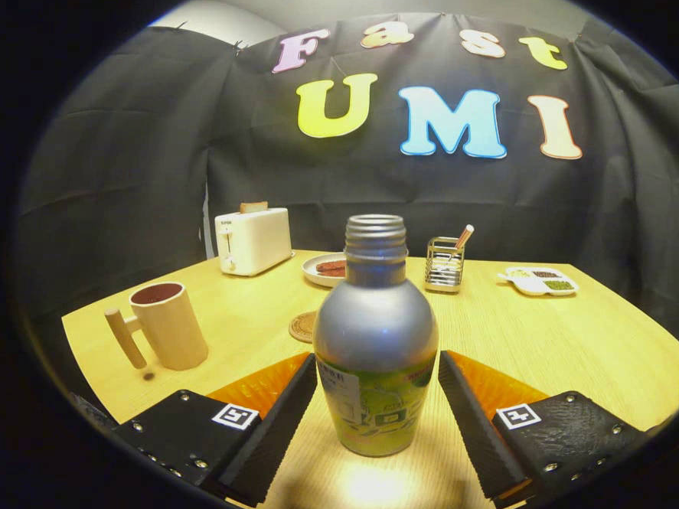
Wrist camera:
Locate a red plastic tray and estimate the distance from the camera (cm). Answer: I can't see the red plastic tray here.
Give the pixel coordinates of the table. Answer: (x=572, y=340)
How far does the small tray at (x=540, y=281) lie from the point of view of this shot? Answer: 38.7 cm
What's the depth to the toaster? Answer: 59.9 cm
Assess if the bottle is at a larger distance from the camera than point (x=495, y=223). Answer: no
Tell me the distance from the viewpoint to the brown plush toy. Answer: This image doesn't seem to have a brown plush toy in it.
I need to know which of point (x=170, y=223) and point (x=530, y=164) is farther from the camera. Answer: point (x=170, y=223)
